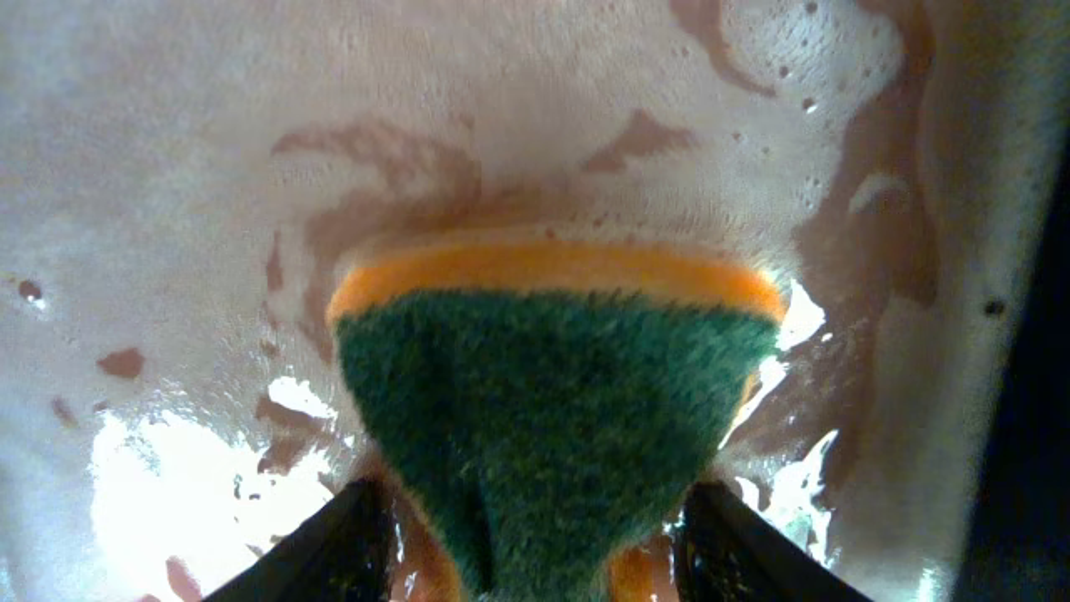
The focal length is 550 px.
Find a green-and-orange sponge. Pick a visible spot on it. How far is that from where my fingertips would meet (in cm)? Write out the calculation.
Where the fingertips would meet: pixel (531, 494), depth ~ 9.5 cm
Green-and-orange sponge: pixel (552, 385), depth ~ 7.2 cm
Forward = object depth - fingertip depth = 7.2 - 9.5 = -2.3 cm
Right of the fingertips ~ 0.3 cm
Down from the fingertips ~ -2.3 cm
Distance = sqrt(forward**2 + right**2 + down**2) = sqrt((-2.3)**2 + 0.3**2 + (-2.3)**2) = 3.3 cm
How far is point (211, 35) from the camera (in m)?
0.073
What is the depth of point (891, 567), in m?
0.092
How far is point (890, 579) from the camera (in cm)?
9.3
